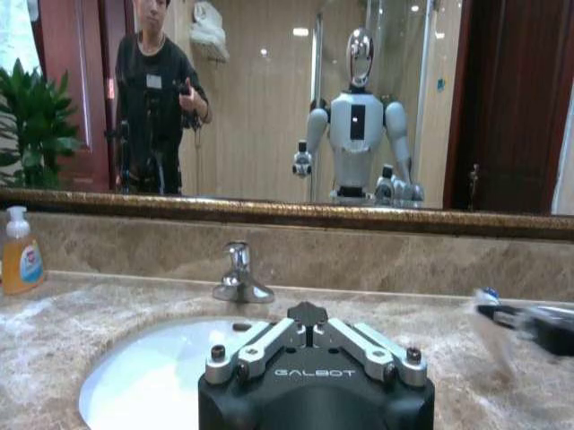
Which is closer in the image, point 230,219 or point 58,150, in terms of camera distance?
point 230,219

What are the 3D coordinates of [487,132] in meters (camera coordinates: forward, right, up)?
(1.696, 1.150, 0.363)

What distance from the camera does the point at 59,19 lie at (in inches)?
69.47

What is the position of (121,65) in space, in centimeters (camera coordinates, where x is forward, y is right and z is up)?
(146.5, -84.4, 56.2)

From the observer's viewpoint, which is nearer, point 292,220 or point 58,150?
point 292,220

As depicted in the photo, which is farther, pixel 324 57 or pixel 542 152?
pixel 324 57

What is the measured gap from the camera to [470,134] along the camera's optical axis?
5.878ft

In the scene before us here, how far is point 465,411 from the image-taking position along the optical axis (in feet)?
1.470

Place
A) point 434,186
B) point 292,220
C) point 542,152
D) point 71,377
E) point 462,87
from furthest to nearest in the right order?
point 434,186
point 462,87
point 542,152
point 292,220
point 71,377

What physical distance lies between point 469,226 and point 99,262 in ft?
3.291

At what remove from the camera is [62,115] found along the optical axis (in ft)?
3.321

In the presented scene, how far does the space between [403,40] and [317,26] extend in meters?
0.841

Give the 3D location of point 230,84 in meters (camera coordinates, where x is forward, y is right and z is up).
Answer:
(2.869, -0.586, 0.960)

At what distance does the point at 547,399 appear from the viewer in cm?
47.9

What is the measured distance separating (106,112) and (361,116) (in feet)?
4.943

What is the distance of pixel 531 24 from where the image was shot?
143.0 cm

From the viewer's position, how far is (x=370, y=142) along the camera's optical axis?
4.984 ft

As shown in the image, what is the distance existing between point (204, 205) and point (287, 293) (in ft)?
0.909

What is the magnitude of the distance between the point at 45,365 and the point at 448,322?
0.823m

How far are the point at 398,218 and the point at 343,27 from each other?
2454mm

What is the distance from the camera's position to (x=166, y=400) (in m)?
0.513

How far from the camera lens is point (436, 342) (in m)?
0.602

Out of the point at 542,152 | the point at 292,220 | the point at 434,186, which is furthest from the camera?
the point at 434,186
